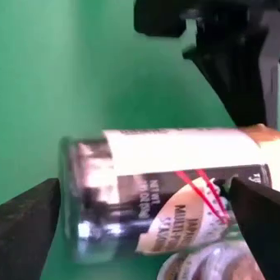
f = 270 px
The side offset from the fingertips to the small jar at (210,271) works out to 0.028 meters to the right.
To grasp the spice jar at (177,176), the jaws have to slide right.
